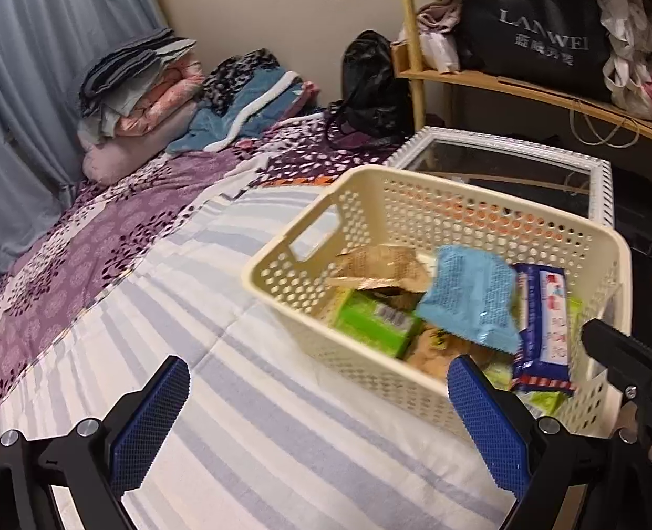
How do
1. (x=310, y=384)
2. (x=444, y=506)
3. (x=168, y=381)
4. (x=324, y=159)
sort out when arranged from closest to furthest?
(x=168, y=381) < (x=444, y=506) < (x=310, y=384) < (x=324, y=159)

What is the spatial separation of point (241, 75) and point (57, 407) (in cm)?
123.0

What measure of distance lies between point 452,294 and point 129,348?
41.1cm

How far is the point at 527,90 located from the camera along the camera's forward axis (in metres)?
0.479

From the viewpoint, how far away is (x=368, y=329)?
0.824 feet

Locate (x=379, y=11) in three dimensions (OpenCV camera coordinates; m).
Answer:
(0.176, -0.796, 0.778)

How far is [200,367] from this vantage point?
326 mm

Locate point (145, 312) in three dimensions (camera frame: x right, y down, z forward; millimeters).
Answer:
(-273, 72, 432)

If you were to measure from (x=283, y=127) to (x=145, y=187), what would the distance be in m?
0.536

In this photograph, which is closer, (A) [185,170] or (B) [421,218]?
(B) [421,218]

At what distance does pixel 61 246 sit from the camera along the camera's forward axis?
890 millimetres

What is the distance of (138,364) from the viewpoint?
354 mm

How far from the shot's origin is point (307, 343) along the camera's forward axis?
0.883 feet

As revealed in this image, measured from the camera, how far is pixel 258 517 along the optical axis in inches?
7.92

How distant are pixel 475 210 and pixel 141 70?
1.288 metres

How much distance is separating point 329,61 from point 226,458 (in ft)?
4.001

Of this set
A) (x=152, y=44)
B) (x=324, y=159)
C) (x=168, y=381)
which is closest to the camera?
(x=168, y=381)

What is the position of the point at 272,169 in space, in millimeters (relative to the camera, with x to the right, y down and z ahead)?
(-143, -256, 837)

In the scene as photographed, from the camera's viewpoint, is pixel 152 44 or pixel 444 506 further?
pixel 152 44

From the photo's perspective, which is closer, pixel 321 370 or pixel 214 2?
pixel 321 370

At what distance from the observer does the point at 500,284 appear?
0.217 meters

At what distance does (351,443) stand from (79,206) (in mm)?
1437

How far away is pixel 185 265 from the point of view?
1.629 feet
